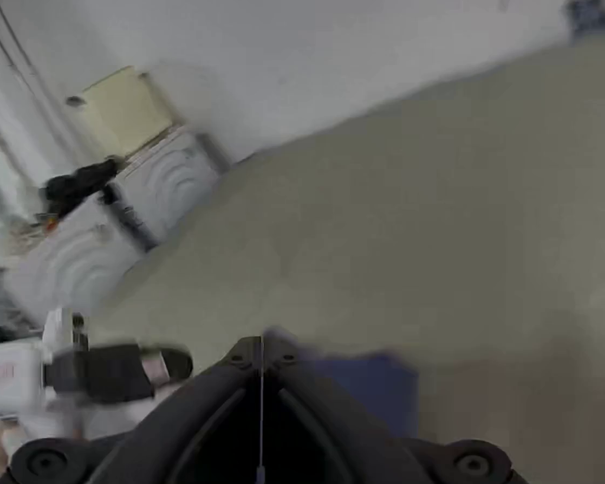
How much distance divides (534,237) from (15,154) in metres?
3.428

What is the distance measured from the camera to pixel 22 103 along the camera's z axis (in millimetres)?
1366

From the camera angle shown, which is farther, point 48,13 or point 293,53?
point 48,13

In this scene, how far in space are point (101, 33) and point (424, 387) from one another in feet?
7.466

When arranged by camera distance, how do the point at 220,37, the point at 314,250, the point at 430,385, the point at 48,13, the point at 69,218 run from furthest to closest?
the point at 48,13
the point at 220,37
the point at 69,218
the point at 314,250
the point at 430,385

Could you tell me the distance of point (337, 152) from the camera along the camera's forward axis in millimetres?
938

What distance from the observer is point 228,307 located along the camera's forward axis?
0.545 meters

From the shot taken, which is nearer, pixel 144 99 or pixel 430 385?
pixel 430 385

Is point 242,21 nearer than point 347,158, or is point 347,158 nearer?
point 347,158

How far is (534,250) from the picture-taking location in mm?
293

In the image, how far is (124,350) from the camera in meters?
0.218

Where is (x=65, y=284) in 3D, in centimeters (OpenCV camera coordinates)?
(-91.4, 19.7, 95.9)

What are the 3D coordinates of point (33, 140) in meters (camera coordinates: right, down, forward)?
(-1.819, -0.645, 1.465)

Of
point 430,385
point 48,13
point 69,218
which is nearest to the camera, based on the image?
point 430,385

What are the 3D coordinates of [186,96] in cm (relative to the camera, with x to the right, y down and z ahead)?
(-63.2, -80.1, 148.4)

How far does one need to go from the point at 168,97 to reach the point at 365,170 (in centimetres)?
141.1

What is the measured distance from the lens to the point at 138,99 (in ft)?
4.581

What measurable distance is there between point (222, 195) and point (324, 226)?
2.459 ft

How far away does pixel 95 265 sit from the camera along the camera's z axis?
1063 millimetres

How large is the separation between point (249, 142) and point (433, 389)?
150.0 centimetres

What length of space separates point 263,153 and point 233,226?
0.739m

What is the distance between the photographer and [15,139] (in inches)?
60.53

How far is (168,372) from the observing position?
0.222m
